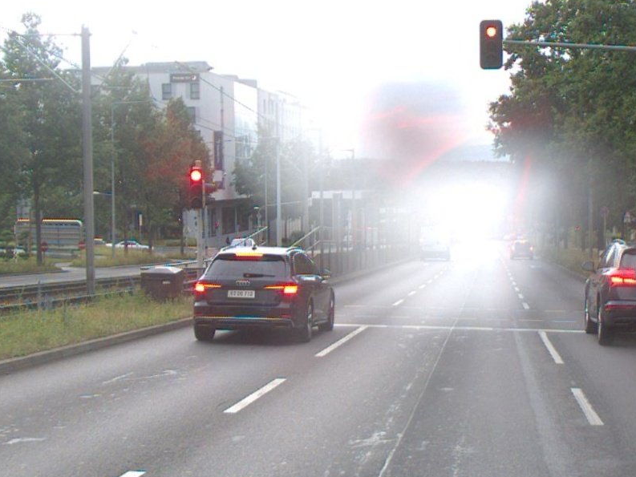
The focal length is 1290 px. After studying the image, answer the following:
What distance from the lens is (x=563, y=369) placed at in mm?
16376

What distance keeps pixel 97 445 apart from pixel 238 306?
380 inches

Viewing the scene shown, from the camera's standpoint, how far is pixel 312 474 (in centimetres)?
868

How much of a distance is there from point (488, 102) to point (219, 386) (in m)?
55.1

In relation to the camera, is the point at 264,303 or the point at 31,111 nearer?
the point at 264,303

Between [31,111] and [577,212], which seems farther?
[31,111]

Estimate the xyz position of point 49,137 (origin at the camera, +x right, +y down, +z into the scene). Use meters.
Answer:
(-15.18, -5.45, 74.18)

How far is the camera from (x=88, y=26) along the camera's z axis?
37841mm

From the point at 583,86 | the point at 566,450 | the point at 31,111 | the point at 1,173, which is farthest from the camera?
the point at 31,111

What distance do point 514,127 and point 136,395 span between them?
5527cm

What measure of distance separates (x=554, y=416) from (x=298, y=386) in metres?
3.18

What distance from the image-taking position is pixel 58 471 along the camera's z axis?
8.66 meters

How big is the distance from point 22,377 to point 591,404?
620 centimetres

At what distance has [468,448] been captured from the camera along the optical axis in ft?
32.0

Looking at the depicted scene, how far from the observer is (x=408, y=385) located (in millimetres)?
14115

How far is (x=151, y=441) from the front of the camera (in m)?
9.94

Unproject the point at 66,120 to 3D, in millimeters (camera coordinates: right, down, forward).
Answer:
(-14138, -6344, 73760)

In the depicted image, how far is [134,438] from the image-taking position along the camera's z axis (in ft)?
33.1

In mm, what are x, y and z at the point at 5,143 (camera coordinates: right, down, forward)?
(-15135, -4377, 63719)

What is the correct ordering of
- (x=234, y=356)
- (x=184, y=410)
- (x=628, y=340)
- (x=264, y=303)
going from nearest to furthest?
1. (x=184, y=410)
2. (x=234, y=356)
3. (x=264, y=303)
4. (x=628, y=340)

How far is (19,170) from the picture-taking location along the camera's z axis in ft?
243

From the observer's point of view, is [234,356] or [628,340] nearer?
[234,356]

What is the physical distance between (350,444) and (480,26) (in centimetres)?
2025
